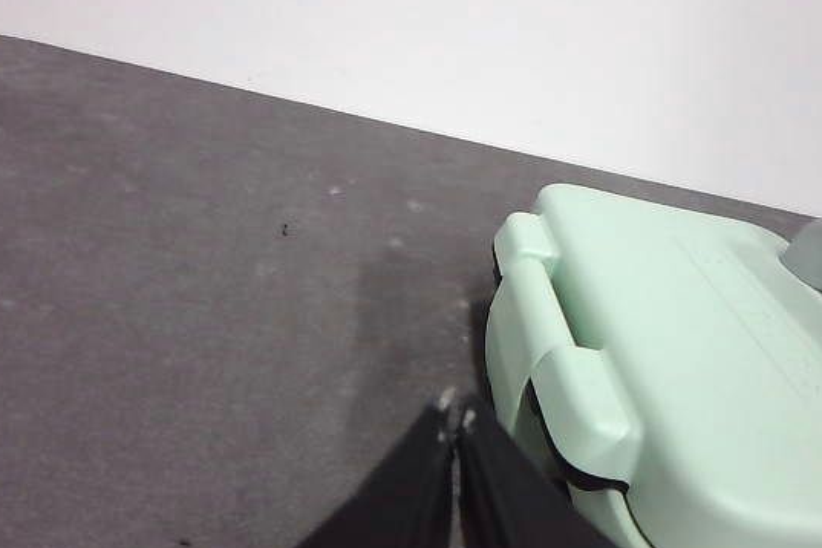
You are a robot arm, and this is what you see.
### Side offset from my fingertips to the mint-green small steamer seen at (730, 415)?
Should be 95 mm right.

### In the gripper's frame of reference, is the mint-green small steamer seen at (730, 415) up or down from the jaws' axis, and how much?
The gripper should go 68 mm down.

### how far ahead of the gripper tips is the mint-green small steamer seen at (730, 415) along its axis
Something like 104 mm.

